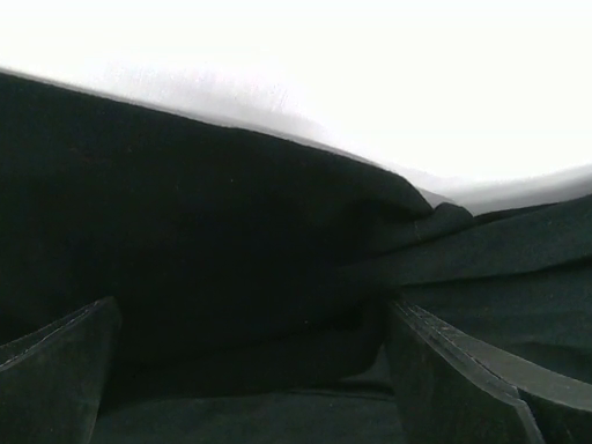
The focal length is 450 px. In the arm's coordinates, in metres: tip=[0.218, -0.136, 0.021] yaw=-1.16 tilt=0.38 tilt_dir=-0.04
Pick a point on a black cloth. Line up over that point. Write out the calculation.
Black cloth: at (190, 238)
Where the gripper would land: (247, 296)
Error right in the image ≈ -0.016 m
Error up in the image ≈ 0.022 m
Image right, in the arm's axes = (cos(yaw), sin(yaw)) = (cos(-1.16), sin(-1.16)) = (0.399, -0.917)
Image up, in the arm's axes = (-sin(yaw), cos(yaw)) = (0.917, 0.399)
Move = error right · image right + error up · image up = -0.016 · (0.399, -0.917) + 0.022 · (0.917, 0.399) = (0.014, 0.023) m
Goal = tip + move = (0.218, -0.136) + (0.014, 0.023) = (0.232, -0.113) m
Distance to move = √(0.014² + 0.023²) = 0.027 m
Lined up already (within 0.02 m)? 0.027 ≥ 0.02, so no
